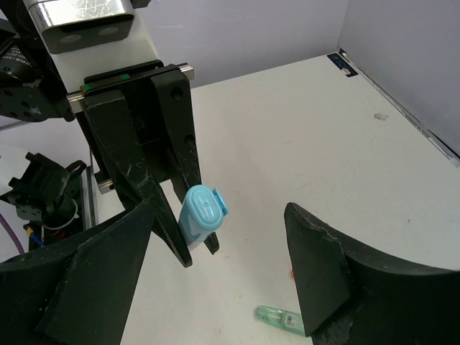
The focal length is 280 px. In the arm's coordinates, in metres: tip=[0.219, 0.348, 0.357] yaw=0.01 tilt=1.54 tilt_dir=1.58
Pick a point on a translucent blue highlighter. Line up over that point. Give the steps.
Translucent blue highlighter: at (203, 212)
Going straight down, the gripper lands at: (218, 208)
Gap right in the image: about -0.005 m
Gap up in the image: about -0.012 m
Image right, in the arm's axes = (cos(yaw), sin(yaw)) = (cos(0.01), sin(0.01)) = (1.000, 0.010)
Image up, in the arm's axes = (-sin(yaw), cos(yaw)) = (-0.010, 1.000)
Move = gap right * image right + gap up * image up = -0.005 * (1.000, 0.010) + (-0.012) * (-0.010, 1.000) = (-0.005, -0.012) m
Target = tip + move = (0.219, 0.348) + (-0.005, -0.012) = (0.214, 0.336) m
Length of the move = sqrt((-0.005)^2 + (-0.012)^2) = 0.013 m
Lined up to begin with (within 0.02 m)? 0.013 < 0.02, so yes
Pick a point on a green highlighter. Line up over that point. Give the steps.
Green highlighter: at (290, 321)
Going straight down, the gripper lands at: (218, 208)
Gap right in the image: about 0.085 m
Gap up in the image: about 0.004 m
Image right, in the arm's axes = (cos(yaw), sin(yaw)) = (cos(0.01), sin(0.01)) = (1.000, 0.010)
Image up, in the arm's axes = (-sin(yaw), cos(yaw)) = (-0.010, 1.000)
Move = gap right * image right + gap up * image up = 0.085 * (1.000, 0.010) + 0.004 * (-0.010, 1.000) = (0.085, 0.005) m
Target = tip + move = (0.219, 0.348) + (0.085, 0.005) = (0.304, 0.353) m
Length of the move = sqrt(0.085^2 + 0.005^2) = 0.085 m
Lined up to begin with (within 0.02 m)? 0.085 >= 0.02, so no
